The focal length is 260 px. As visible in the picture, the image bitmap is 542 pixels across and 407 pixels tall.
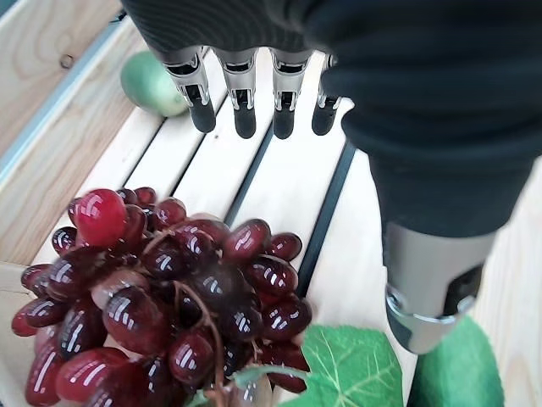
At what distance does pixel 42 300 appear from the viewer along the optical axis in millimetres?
146

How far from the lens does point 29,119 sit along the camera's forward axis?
0.25 meters

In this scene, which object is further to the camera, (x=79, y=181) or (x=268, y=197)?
(x=79, y=181)

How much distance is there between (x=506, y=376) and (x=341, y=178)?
0.472 ft

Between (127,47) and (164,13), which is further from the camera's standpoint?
(127,47)

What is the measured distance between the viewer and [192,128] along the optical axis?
0.28m

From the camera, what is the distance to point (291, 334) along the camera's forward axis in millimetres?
128

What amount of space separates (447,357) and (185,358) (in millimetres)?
123

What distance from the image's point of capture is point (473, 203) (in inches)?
2.13

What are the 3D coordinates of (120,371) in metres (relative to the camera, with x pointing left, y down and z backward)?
(0.064, 0.063, -0.109)

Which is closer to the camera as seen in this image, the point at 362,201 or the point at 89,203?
the point at 89,203

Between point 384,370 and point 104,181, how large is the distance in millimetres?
311

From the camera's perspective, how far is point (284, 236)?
0.537 ft

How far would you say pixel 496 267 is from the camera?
0.15 meters

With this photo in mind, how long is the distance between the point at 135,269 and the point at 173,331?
0.128 ft

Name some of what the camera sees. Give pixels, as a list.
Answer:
- grapes [169, 306]
- green fruit [152, 82]

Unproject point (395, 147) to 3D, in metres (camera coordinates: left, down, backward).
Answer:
(-0.023, -0.014, -0.052)

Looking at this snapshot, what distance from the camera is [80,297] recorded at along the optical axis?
0.437ft
